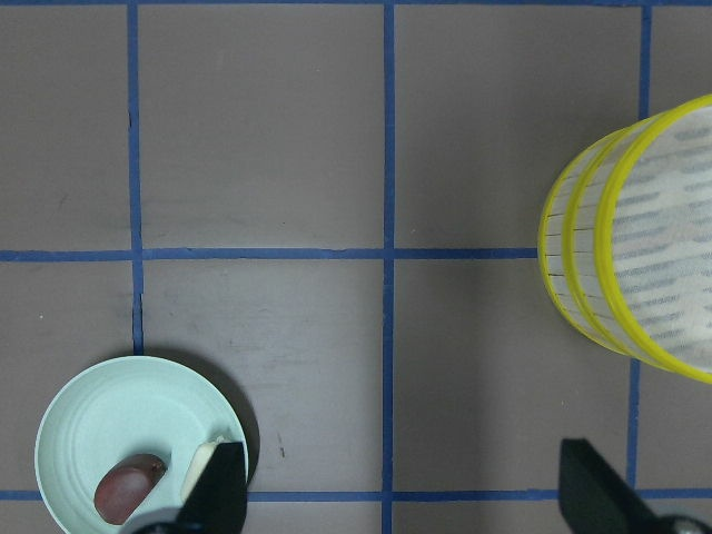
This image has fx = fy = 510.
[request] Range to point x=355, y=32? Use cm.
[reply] around 48.4 cm
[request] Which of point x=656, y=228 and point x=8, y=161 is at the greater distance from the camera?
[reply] point x=8, y=161
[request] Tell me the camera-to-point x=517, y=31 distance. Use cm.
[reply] around 48.5 cm
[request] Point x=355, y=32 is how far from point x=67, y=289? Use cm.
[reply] around 36.9 cm
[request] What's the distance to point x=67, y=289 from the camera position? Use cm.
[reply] around 49.4 cm
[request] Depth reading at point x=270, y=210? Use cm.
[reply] around 49.2 cm
